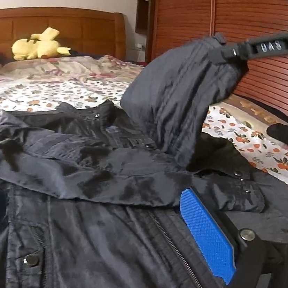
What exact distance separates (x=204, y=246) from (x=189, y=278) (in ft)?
0.435

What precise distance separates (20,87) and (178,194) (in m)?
0.872

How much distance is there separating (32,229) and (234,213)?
26.4cm

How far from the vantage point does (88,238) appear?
0.726 feet

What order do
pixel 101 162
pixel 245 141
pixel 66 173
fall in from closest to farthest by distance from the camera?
1. pixel 66 173
2. pixel 101 162
3. pixel 245 141

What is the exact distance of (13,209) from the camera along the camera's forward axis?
0.228m

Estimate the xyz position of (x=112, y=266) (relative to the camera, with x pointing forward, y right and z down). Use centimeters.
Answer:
(19.2, -2.5, 12.5)

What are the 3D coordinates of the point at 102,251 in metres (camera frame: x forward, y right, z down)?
(0.209, -0.039, 0.117)

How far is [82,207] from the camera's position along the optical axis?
0.266 meters

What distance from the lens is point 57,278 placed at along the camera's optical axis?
0.541ft

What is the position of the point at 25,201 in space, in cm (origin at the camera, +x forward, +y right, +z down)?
(24.8, -15.4, 8.0)

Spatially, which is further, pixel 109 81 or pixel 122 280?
pixel 109 81

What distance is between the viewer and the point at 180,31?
1402 mm

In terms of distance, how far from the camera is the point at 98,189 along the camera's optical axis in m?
0.291

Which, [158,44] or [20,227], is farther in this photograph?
[158,44]

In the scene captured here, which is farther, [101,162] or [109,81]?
[109,81]

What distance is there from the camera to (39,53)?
1.403 metres

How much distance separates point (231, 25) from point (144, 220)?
1.166 metres

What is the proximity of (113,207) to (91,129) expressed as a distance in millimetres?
276

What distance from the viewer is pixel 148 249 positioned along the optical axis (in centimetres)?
21.7

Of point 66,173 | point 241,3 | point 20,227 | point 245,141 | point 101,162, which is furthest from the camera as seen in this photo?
point 241,3

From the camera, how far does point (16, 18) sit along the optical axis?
1367 mm

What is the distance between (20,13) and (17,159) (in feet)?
5.785
